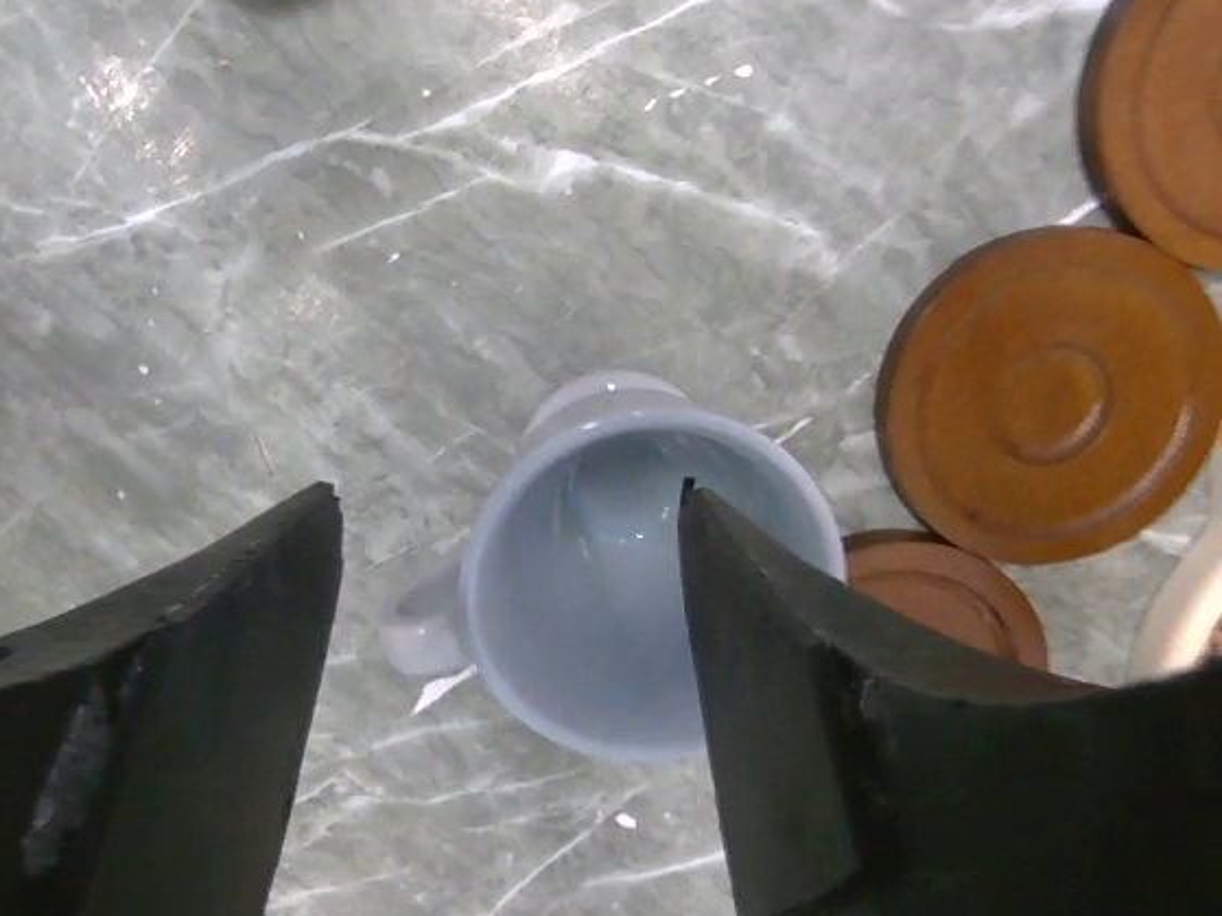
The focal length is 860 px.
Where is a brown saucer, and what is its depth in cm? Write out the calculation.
Pixel: (1050, 390)
Opposite edges: (1049, 228), (1049, 560)
Span in the image = 560 - 228 = 332 px
Physical span: about 10.8 cm
Depth = focal length * physical span / span in the image = 860 * 10.8 / 332 = 28.0 cm
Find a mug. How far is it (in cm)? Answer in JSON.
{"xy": [558, 600], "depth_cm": 23.4}
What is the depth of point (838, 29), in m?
0.25
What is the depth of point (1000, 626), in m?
0.29
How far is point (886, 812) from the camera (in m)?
0.06
